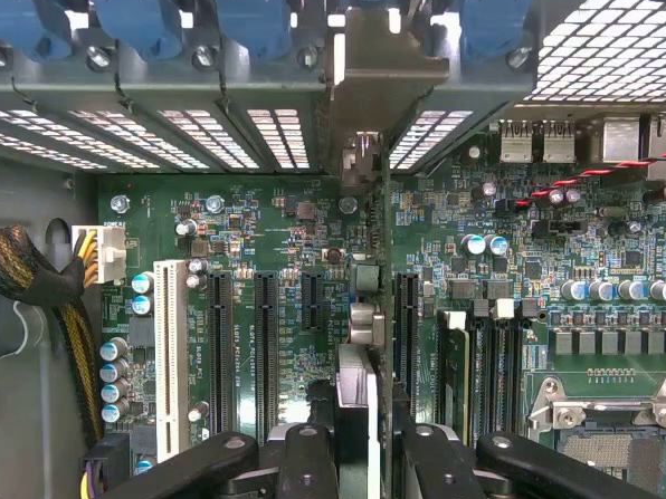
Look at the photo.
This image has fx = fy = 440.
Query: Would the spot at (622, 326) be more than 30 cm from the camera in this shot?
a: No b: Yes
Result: a
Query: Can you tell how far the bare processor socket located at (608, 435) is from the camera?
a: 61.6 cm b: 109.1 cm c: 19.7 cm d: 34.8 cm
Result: c
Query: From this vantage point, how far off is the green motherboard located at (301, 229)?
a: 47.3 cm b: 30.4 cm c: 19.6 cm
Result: c
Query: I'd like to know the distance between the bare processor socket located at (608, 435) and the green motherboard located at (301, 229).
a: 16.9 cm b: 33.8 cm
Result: a
